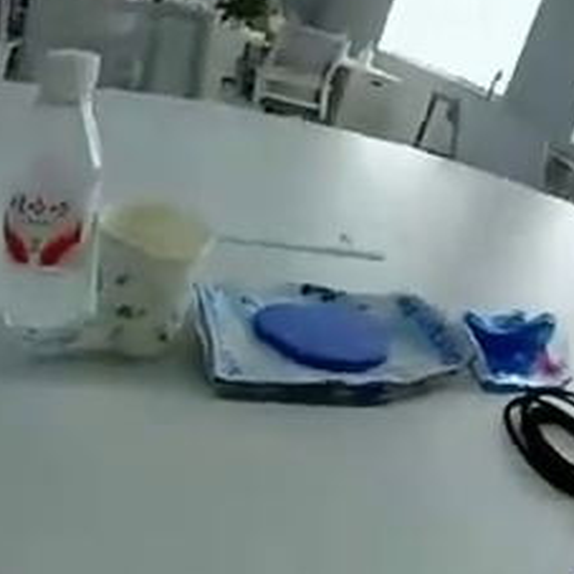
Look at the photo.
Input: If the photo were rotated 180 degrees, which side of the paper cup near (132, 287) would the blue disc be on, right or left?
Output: left
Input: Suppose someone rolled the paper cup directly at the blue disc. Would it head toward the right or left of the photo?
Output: right
